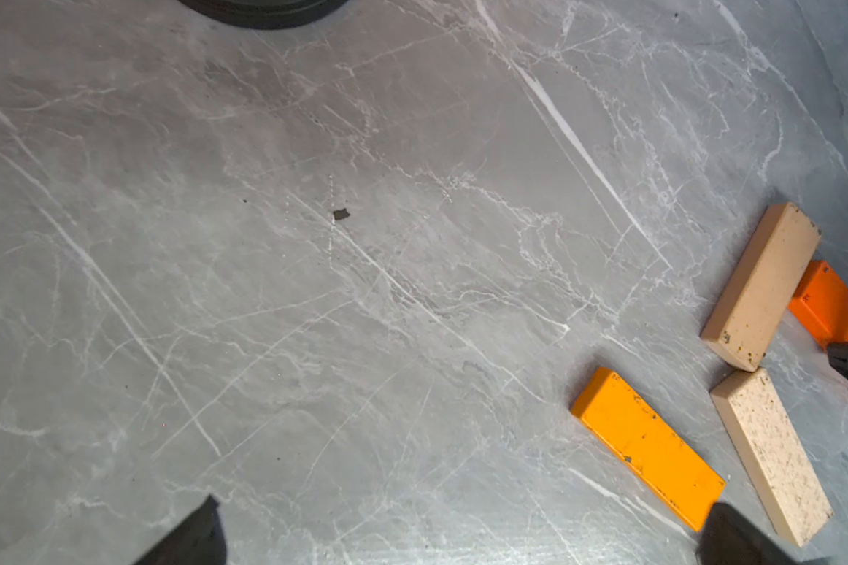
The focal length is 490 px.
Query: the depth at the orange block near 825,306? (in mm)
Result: approximately 278 millimeters
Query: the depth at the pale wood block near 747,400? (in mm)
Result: approximately 257 millimeters
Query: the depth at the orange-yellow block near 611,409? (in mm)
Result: approximately 237 millimeters
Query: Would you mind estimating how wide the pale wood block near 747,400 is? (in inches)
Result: approximately 1.3 inches
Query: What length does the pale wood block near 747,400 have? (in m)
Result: approximately 0.092 meters
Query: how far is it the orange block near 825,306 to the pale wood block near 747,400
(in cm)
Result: approximately 7.4 centimeters
